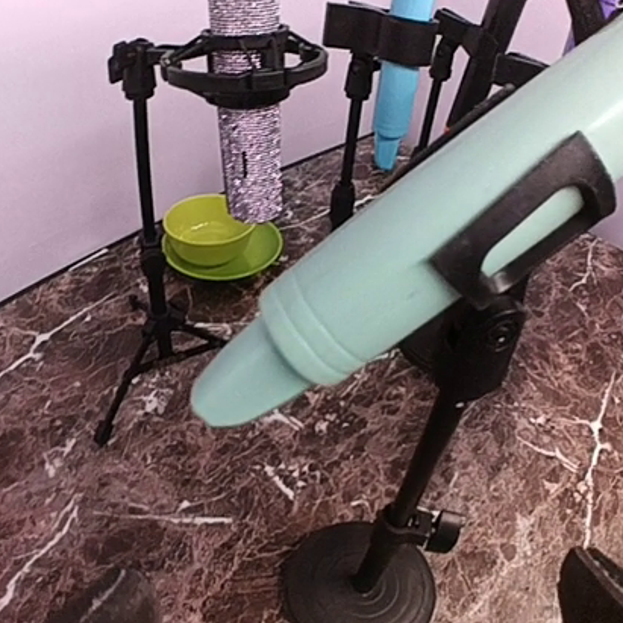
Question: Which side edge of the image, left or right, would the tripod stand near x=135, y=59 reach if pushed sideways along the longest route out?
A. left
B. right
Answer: B

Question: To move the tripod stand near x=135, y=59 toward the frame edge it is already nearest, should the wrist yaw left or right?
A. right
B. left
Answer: A

